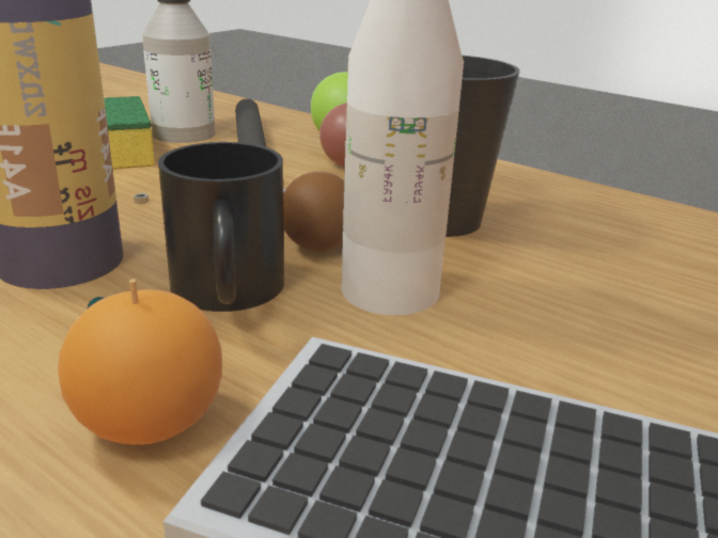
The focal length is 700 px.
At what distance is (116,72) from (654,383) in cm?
81.8

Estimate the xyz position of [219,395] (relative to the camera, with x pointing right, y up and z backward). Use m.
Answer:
(-0.066, -0.060, -0.332)

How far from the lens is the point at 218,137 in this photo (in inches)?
27.42

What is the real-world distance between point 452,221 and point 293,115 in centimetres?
34.1

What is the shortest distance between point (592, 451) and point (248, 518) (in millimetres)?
141

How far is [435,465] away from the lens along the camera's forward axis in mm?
275

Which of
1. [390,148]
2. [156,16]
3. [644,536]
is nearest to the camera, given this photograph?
[644,536]

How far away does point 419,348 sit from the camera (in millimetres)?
374

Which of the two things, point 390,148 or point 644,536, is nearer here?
point 644,536

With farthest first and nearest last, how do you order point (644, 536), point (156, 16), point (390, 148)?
point (156, 16) → point (390, 148) → point (644, 536)

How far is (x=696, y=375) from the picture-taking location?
14.25 inches

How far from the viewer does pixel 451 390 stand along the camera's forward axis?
0.31 meters

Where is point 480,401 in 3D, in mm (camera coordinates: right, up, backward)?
(53, -58, -308)

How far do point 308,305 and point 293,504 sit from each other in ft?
0.56

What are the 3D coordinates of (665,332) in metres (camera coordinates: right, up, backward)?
(0.173, -0.036, -0.398)

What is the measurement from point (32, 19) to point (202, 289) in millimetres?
162

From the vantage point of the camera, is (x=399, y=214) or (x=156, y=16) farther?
(x=156, y=16)

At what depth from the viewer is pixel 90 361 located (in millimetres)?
268

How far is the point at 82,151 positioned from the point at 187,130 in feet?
0.93

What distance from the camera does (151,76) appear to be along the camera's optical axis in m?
0.65

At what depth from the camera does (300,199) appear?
44.4cm

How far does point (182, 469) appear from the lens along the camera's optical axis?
0.944 feet
